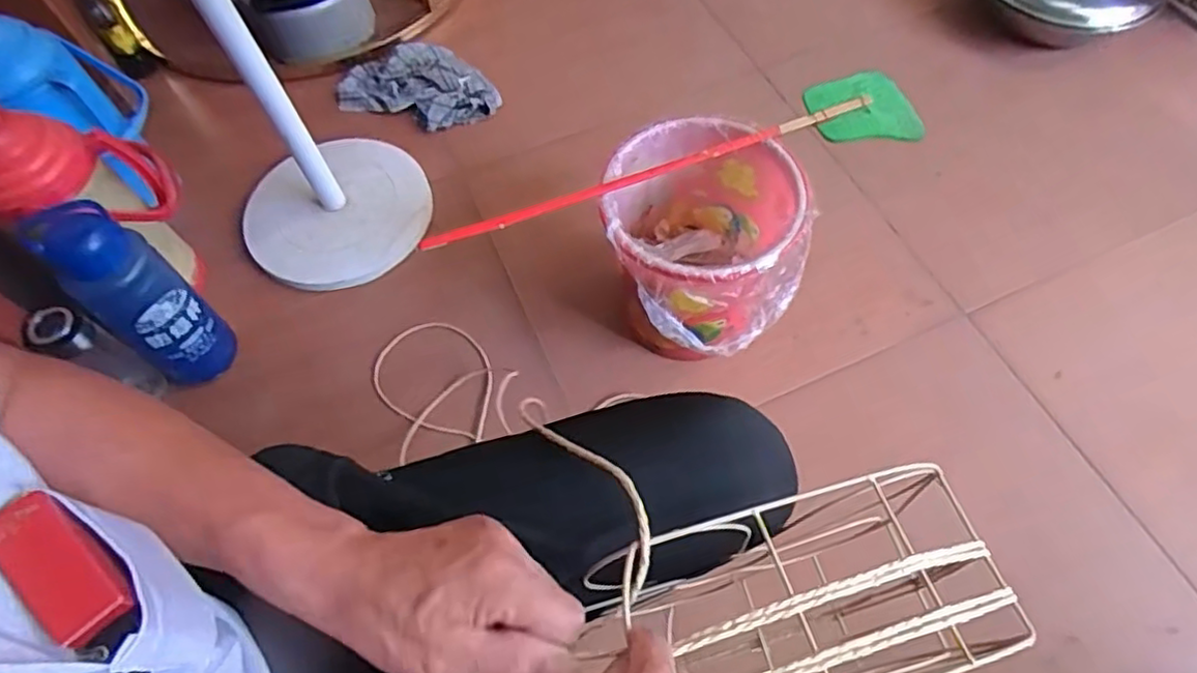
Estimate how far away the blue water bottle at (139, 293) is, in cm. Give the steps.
Opposite edges: (43, 210), (223, 373)
Actual span ≈ 30.9 cm
Apparent span = √((223 − 43)² + (373 − 210)²) = 243 px
Focal length ≈ 680 px
Depth = focal length × actual span ÷ apparent span = 680 × 30.9 ÷ 243 = 86.5 cm
